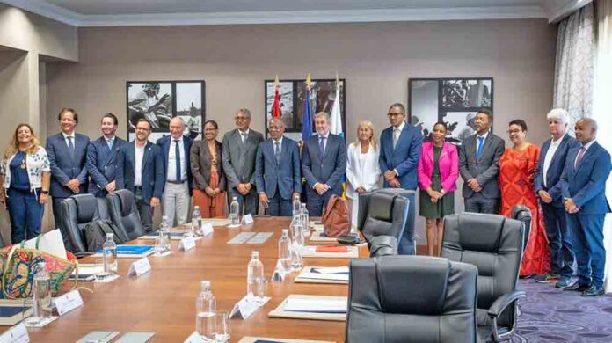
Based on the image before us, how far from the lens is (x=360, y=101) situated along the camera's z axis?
8477 mm

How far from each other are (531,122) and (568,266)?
2589 mm

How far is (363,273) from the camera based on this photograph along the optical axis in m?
2.25

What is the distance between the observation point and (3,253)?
8.99ft

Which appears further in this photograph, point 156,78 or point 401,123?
point 156,78

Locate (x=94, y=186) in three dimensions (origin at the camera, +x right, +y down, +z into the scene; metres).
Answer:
(-2.35, 0.16, 7.12)

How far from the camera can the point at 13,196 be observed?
688 cm

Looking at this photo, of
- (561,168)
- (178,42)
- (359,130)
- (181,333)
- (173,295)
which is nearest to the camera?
(181,333)

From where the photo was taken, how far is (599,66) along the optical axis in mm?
6555

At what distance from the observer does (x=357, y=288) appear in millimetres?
2258

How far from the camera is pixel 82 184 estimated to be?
7.10 m

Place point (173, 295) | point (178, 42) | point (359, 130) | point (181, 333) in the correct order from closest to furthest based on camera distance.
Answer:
1. point (181, 333)
2. point (173, 295)
3. point (359, 130)
4. point (178, 42)

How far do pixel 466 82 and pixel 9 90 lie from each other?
570cm

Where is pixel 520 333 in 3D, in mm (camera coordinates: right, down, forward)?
(1581, 1198, 4734)

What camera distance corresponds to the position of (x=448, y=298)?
2.25m

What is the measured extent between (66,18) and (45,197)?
2752mm

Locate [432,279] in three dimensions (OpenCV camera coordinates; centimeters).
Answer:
(44, 37, 222)

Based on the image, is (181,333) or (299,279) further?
(299,279)

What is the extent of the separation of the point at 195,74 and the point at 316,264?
574cm

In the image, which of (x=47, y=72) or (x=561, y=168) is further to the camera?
(x=47, y=72)

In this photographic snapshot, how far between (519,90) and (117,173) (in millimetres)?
5102

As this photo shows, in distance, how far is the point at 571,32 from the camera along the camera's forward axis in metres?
7.37

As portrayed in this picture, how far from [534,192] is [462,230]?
3323 mm
